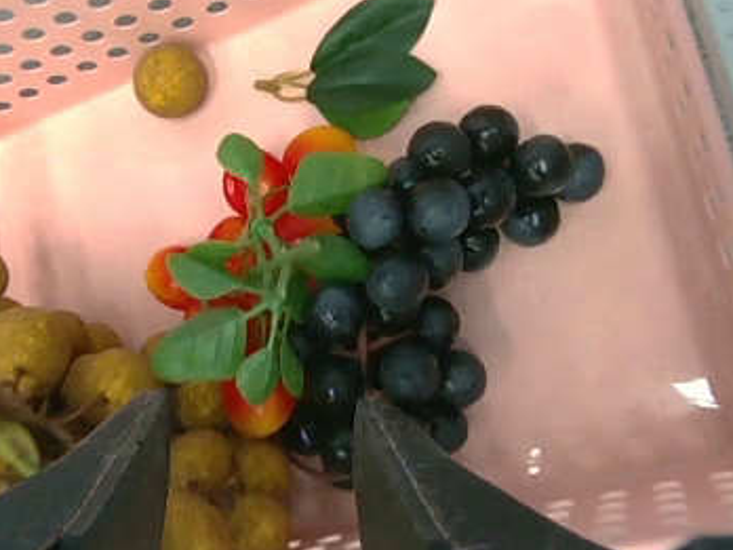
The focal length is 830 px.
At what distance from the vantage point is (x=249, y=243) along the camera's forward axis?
0.805 ft

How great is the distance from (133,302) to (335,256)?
0.12 m

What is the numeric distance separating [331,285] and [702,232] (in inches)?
4.34

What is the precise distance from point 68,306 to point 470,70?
0.18 metres

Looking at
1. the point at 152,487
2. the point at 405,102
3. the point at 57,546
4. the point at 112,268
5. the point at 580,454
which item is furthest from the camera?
the point at 112,268

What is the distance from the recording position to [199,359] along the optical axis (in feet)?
0.77

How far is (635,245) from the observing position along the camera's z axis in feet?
0.88

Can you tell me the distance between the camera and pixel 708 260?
25.5 cm

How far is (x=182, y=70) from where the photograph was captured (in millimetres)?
304

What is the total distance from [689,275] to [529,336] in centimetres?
5.1

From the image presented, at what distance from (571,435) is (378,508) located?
172mm

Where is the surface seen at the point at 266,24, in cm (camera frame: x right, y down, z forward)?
(-3.8, -9.5, 31.5)

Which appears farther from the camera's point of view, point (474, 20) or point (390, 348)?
point (474, 20)

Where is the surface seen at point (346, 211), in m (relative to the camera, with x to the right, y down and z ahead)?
(-0.007, -0.019, 0.257)

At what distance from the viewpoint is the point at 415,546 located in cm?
8.4

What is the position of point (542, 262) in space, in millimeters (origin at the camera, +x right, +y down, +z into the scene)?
(56, -4, 277)

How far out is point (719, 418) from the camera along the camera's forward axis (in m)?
0.26

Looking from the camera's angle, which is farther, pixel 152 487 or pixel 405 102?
pixel 405 102

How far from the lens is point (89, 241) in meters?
0.33

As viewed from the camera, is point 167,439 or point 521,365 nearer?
point 167,439

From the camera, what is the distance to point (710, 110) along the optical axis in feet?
0.69

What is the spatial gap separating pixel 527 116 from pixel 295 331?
0.345 ft

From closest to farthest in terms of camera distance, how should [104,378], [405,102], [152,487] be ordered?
1. [152,487]
2. [104,378]
3. [405,102]
